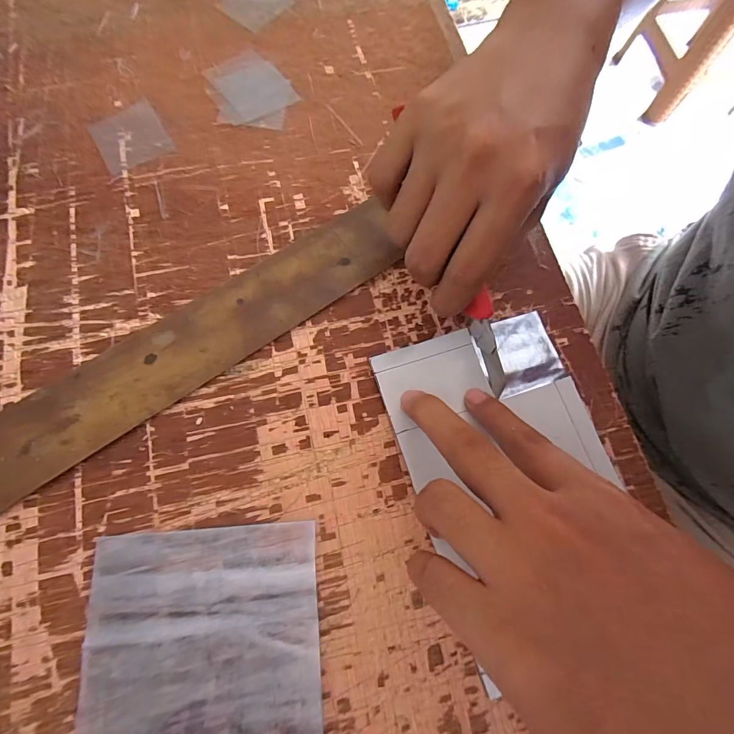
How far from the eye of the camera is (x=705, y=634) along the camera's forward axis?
0.095 m

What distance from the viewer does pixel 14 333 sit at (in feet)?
0.747

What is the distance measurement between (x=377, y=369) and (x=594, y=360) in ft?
0.438

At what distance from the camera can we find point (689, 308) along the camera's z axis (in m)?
0.299

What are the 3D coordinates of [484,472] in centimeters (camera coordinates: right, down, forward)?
(4.7, 4.2, 15.5)

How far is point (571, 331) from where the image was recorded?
0.242m

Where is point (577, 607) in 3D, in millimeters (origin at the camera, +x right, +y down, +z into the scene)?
(59, 68, 110)

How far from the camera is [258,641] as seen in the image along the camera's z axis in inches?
7.23

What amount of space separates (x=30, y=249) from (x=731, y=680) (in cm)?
36.1

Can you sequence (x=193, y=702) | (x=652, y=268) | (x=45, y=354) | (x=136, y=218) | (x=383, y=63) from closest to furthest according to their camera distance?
(x=193, y=702)
(x=45, y=354)
(x=136, y=218)
(x=383, y=63)
(x=652, y=268)

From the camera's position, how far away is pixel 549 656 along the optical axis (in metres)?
0.108

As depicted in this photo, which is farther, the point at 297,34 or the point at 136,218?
the point at 297,34

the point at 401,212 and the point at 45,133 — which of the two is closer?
the point at 401,212

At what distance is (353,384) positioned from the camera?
0.740 ft

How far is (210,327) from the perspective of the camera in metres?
0.227

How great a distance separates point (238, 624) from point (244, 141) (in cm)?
29.3

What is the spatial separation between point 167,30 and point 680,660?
45.2 centimetres

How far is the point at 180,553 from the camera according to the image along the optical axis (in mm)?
195

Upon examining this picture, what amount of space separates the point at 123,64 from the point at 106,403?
259 mm

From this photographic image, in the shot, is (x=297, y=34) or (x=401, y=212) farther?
(x=297, y=34)

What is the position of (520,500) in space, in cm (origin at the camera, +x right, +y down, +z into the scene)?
(5.6, 4.9, 14.2)

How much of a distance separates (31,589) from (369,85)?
0.373m

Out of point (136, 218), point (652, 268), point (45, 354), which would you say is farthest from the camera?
point (652, 268)
